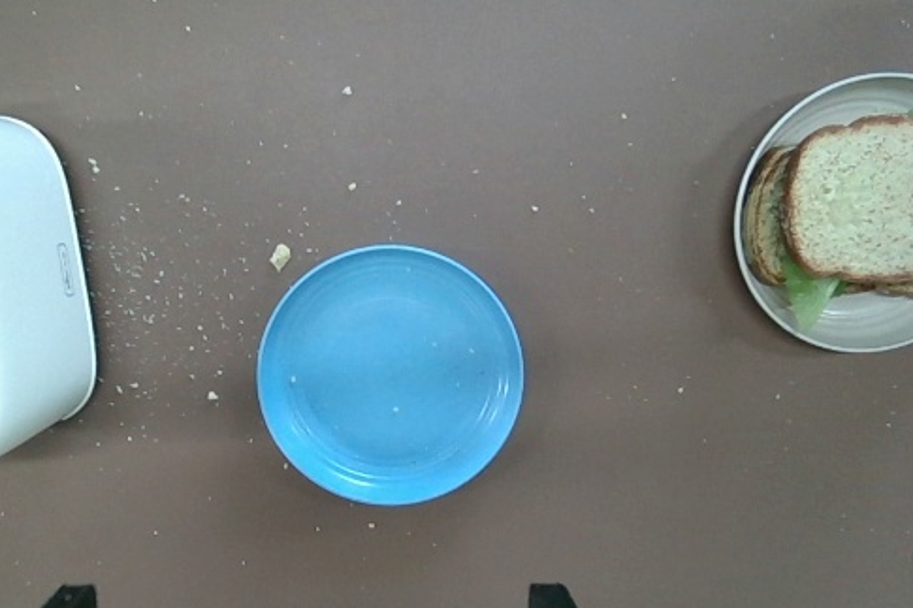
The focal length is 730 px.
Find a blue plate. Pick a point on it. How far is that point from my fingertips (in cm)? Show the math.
Where the fingertips would meet: pixel (316, 600), depth ~ 16.4 cm
Blue plate: pixel (390, 354), depth ~ 55.7 cm
Ahead = object depth - fingertip depth = 55.7 - 16.4 = 39.3 cm
Right of the fingertips ~ 3.2 cm
Down from the fingertips ~ -3.9 cm
Total distance = sqrt(ahead**2 + right**2 + down**2) = sqrt(39.3**2 + 3.2**2 + (-3.9)**2) = 39.6 cm
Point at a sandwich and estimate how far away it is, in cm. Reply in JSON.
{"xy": [851, 208], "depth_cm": 47.9}
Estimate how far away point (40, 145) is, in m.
0.516
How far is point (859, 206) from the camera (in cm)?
47.8
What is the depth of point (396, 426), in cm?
56.5
